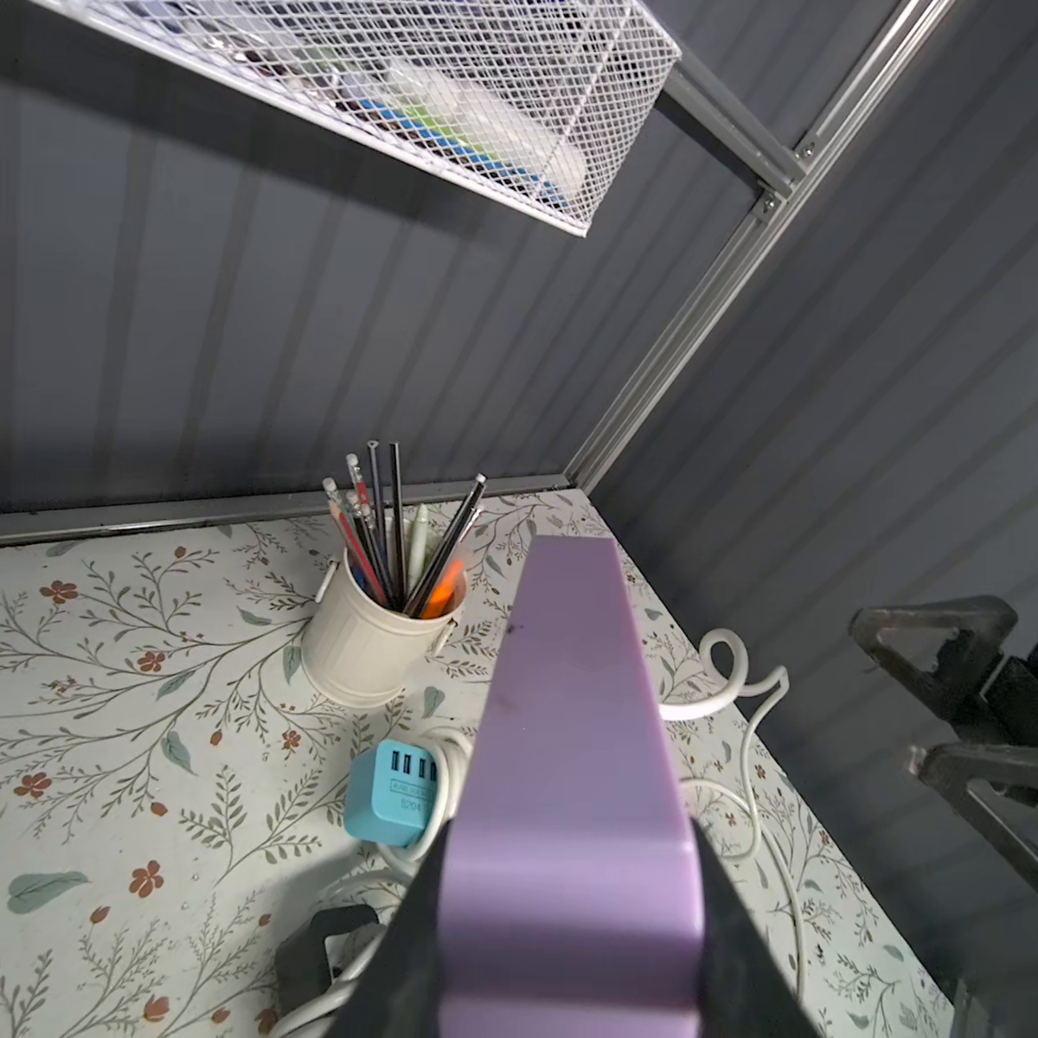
4 inches: is the blue power strip wider than that?
nope
What's the z-distance of the blue power strip from the camera (inches)? Leave out the unit.
14.5
